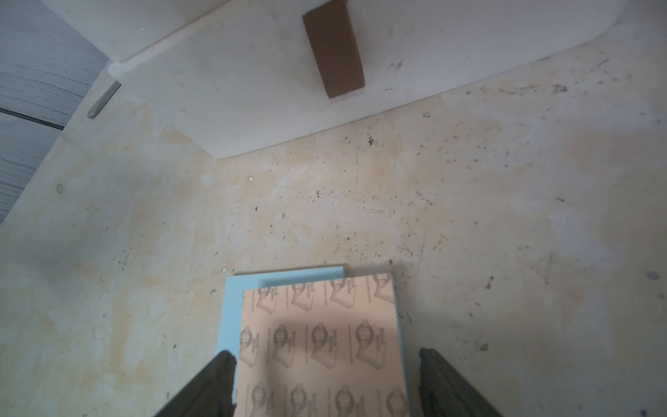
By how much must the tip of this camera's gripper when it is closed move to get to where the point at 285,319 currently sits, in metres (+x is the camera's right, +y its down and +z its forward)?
(-0.020, -0.010, 0.006)

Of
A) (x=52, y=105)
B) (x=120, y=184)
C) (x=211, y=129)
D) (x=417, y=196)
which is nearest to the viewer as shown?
(x=417, y=196)

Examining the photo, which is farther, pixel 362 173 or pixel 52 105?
pixel 52 105

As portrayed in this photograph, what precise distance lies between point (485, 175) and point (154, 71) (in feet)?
0.563

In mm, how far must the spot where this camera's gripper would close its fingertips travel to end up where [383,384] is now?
23

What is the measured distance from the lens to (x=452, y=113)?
0.126 m

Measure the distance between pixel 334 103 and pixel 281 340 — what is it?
12.1 cm

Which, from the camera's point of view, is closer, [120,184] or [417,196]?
[417,196]

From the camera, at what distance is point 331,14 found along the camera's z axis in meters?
0.094

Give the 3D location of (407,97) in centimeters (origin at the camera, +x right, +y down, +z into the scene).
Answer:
(4.5, -6.5, 13.4)

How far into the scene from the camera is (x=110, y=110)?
316mm

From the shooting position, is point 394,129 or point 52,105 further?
point 52,105

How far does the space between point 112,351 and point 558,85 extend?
11.92 inches

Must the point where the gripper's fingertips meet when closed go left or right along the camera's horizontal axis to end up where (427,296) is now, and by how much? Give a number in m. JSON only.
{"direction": "right", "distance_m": 0.042}

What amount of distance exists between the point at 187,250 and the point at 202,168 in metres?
0.065

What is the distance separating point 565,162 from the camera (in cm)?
9.9

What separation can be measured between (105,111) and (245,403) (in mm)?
415

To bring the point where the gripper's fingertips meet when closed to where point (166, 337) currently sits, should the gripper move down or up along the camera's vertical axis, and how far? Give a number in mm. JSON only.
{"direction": "down", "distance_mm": 20}

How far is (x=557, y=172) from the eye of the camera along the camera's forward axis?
9.9 cm

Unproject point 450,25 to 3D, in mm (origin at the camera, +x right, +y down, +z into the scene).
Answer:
(53, -78, 101)

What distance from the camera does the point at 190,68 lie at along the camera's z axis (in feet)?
0.393

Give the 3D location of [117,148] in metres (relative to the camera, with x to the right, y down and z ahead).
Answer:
(-0.244, -0.075, 0.269)

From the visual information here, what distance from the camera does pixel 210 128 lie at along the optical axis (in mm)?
157

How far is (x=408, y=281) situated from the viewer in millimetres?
106

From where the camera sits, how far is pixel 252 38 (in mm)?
109

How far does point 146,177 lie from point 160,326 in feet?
0.459

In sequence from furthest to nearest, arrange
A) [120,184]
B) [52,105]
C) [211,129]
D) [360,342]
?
1. [52,105]
2. [120,184]
3. [211,129]
4. [360,342]
